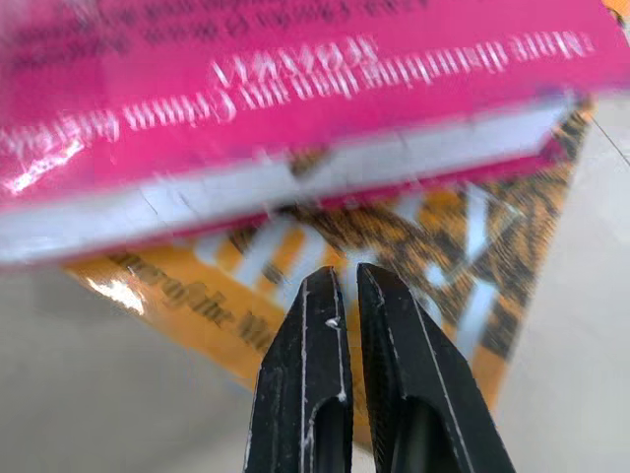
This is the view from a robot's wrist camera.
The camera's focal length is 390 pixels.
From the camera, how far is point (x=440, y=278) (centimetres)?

approximately 11.1 centimetres

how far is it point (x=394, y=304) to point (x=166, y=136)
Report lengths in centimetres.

approximately 5.7 centimetres

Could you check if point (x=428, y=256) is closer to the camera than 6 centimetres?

no

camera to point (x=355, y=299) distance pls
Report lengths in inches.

approximately 4.1 inches

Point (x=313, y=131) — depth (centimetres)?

approximately 8.2 centimetres

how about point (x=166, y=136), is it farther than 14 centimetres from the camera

no

